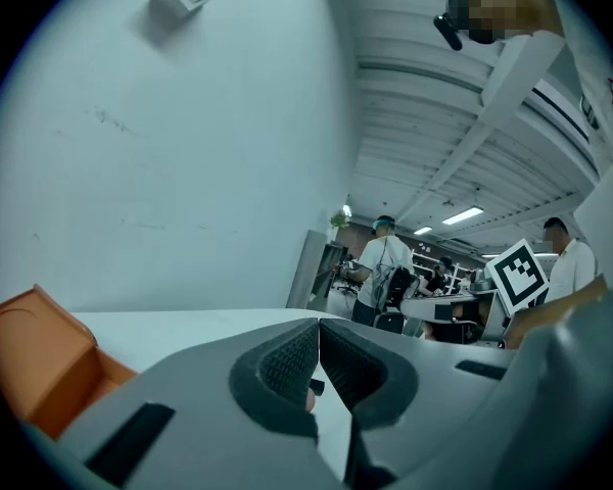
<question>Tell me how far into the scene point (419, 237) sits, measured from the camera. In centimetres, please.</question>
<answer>About 395.1 centimetres.</answer>
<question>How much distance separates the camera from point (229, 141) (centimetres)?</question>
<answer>About 32.1 centimetres.</answer>
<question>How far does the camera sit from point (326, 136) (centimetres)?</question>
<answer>About 79.2 centimetres.</answer>
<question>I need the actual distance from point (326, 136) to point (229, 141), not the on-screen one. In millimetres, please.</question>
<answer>About 683 millimetres.</answer>
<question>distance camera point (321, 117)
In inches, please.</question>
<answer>About 26.3 inches.</answer>
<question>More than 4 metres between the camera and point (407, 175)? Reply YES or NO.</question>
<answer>NO.</answer>
